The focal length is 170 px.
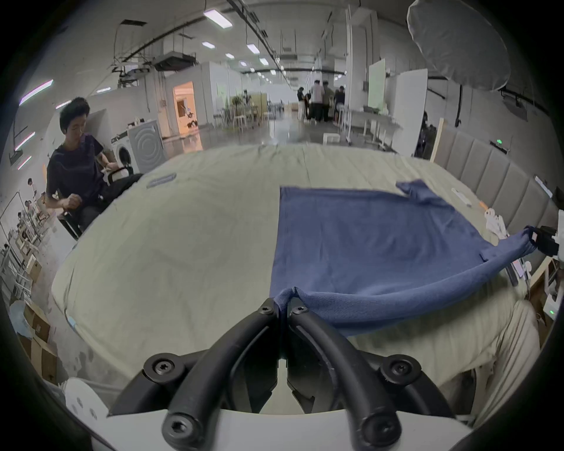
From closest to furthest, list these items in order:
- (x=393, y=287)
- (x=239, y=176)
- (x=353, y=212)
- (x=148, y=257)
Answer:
(x=393, y=287) < (x=148, y=257) < (x=353, y=212) < (x=239, y=176)

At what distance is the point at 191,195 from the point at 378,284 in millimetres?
561

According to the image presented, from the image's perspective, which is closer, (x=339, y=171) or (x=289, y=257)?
(x=289, y=257)

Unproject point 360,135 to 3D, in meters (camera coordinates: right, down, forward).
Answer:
(2.137, -2.477, 3.832)

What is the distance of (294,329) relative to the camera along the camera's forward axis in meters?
0.079

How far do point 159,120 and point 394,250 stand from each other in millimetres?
8042

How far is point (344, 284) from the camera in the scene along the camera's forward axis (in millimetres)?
255

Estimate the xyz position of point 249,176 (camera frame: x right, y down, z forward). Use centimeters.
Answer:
(-11.7, -18.1, 58.2)

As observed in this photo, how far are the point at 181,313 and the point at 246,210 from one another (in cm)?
28.0

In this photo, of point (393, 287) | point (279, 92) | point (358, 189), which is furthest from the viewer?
point (279, 92)

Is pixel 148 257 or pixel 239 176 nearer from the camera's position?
pixel 148 257

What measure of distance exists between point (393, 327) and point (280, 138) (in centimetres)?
386.8

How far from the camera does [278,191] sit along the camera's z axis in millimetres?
487

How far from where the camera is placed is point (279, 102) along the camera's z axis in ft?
18.649

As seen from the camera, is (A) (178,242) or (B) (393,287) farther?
(A) (178,242)

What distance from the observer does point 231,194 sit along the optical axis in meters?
0.485

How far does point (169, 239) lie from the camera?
344 millimetres

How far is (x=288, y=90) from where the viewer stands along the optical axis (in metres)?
5.336

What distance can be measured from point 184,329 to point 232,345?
218 mm

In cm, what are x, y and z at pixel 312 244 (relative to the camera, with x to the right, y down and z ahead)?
(5.9, 3.7, 32.5)

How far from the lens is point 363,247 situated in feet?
1.023

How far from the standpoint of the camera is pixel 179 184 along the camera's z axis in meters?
0.577

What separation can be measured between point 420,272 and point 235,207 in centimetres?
46.4
